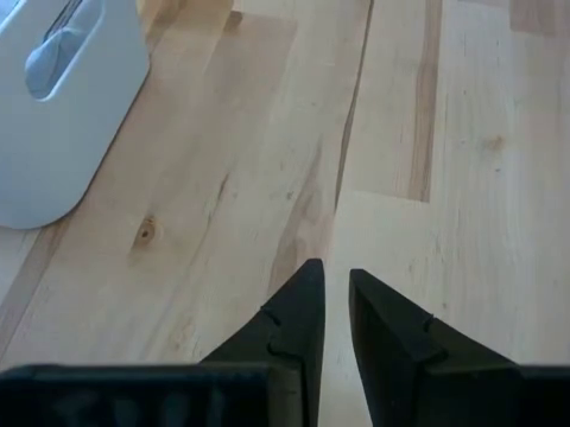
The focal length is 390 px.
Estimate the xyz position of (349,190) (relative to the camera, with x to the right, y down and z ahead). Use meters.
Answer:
(0.032, -0.011, 0.187)

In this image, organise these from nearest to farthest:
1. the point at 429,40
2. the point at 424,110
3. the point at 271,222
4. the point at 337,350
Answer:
the point at 337,350, the point at 271,222, the point at 424,110, the point at 429,40

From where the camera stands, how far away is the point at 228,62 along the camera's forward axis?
0.224 meters

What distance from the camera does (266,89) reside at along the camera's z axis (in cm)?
21.5

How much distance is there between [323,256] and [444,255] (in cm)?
5.5

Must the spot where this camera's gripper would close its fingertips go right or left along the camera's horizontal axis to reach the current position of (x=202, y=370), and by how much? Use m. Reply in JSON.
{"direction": "left", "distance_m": 0.022}

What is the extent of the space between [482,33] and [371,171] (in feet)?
0.420

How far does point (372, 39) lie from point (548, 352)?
19.0cm

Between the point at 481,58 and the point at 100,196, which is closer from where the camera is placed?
the point at 100,196

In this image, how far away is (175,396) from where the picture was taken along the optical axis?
3.6 cm

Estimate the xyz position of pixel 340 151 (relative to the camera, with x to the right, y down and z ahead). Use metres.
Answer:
(0.028, -0.032, 0.197)

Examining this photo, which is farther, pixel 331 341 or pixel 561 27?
pixel 561 27

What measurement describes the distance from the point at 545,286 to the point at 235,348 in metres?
0.161

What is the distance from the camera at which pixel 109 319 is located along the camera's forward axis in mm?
161

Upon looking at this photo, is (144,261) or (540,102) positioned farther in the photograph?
(540,102)

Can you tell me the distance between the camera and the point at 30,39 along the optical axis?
13.0 centimetres

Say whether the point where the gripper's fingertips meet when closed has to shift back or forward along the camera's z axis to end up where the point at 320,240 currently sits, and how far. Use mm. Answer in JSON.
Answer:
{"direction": "forward", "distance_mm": 67}

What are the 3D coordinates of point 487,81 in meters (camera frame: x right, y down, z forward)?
(0.117, -0.076, 0.217)

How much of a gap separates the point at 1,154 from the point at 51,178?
1.08 inches

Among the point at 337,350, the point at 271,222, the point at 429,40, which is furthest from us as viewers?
the point at 429,40

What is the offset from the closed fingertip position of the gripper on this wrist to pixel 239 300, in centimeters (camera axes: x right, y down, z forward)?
(-3.4, 1.7, 5.5)

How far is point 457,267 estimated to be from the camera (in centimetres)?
16.9

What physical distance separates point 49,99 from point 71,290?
3.09 inches

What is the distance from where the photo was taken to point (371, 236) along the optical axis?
0.577 feet

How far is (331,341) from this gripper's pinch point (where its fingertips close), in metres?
0.058

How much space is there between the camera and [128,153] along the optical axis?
0.197 meters

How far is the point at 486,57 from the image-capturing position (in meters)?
0.225
